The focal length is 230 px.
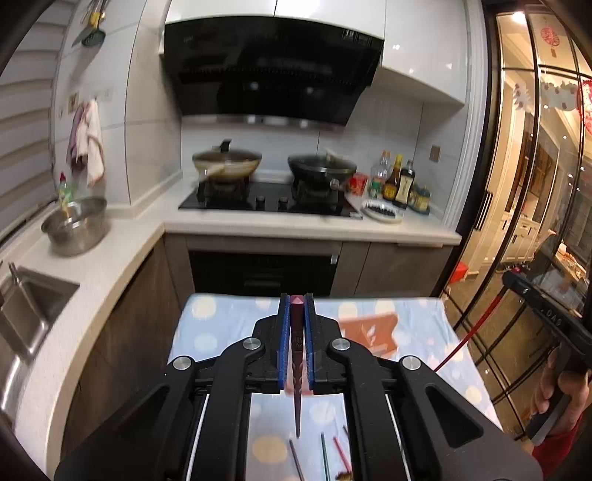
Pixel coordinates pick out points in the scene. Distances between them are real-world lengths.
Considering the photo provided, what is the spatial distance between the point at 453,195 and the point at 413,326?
81.5 centimetres

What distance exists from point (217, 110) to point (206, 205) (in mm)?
543

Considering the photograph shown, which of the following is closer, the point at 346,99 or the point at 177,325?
the point at 177,325

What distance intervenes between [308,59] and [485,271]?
3.078 m

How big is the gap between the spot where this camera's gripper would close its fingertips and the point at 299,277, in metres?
0.807

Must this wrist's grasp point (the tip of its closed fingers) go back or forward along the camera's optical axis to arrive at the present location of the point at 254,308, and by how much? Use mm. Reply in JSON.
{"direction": "forward", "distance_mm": 361}

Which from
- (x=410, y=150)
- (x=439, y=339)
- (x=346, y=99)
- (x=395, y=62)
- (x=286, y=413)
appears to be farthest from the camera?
(x=410, y=150)

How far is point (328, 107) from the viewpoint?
1005mm

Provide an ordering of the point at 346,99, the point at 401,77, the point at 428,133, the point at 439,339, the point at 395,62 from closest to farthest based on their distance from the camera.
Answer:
the point at 439,339 < the point at 395,62 < the point at 401,77 < the point at 346,99 < the point at 428,133

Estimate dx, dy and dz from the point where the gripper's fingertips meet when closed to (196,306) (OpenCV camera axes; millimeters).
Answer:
(-232, 120, 348)

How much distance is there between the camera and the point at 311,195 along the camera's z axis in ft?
3.437

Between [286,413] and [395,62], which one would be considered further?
[395,62]

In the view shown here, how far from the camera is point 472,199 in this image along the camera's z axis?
34.10 inches

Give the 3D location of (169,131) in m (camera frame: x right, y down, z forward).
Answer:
(-0.632, -0.541, 0.913)

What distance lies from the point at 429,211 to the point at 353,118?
689 mm

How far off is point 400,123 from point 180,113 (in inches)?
51.37

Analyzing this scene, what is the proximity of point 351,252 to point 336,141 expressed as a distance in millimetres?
701

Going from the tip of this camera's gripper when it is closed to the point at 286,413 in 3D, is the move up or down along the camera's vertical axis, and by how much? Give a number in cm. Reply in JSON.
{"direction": "down", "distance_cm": 25.7}

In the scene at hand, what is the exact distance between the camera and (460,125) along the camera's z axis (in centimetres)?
84.7

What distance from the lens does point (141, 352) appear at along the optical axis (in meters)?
0.521

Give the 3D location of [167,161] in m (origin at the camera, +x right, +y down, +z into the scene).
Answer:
(-0.649, -0.398, 0.966)

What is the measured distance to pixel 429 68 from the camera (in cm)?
68.2

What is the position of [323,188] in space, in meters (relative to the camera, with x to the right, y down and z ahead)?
(0.123, -0.234, 1.006)

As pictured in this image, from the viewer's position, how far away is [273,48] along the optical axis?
2.129 ft

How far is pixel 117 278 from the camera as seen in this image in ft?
1.424

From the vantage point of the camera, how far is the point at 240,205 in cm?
89.7

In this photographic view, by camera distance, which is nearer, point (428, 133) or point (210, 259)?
point (210, 259)
